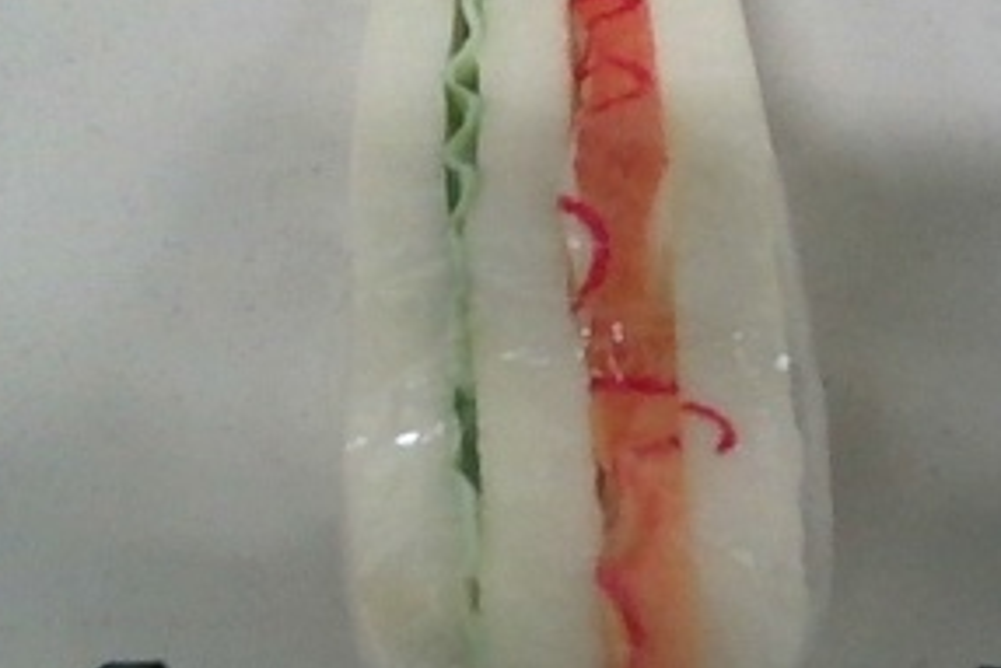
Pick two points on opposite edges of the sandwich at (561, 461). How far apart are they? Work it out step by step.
True size ≈ 5.3 cm
Edges: (344, 461), (827, 461)
Size in the image = 827 − 344 = 483 px
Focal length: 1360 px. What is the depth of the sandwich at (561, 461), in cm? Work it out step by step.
Depth = focal length × true size ÷ size in the image = 1360 × 5.3 ÷ 483 = 14.9 cm
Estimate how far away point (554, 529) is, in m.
0.141
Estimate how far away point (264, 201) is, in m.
0.205
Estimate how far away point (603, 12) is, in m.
0.176
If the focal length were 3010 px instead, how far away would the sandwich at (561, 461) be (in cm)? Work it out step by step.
Depth = focal length × true size ÷ size in the image = 3010 × 5.3 ÷ 483 = 33.0 cm
